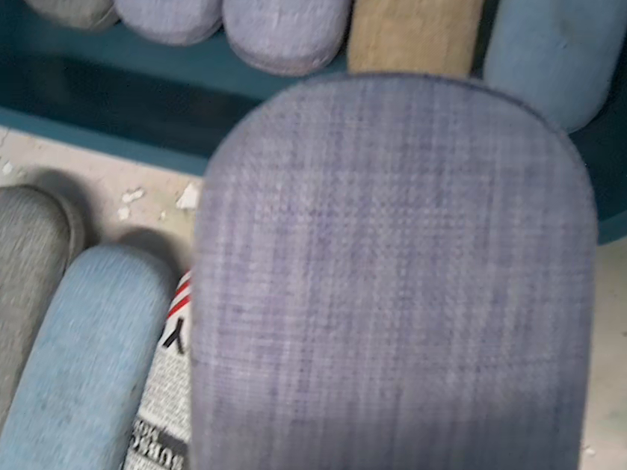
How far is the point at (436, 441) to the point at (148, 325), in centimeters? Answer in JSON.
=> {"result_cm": 22.0}
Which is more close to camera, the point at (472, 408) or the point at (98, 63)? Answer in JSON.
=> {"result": "point at (472, 408)"}
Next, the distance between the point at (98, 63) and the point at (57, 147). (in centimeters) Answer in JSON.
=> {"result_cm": 5.4}
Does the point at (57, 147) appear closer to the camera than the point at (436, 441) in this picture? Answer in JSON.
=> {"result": false}
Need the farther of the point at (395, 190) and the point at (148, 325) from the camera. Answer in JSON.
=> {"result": "point at (148, 325)"}
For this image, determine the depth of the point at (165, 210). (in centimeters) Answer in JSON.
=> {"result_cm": 29.8}
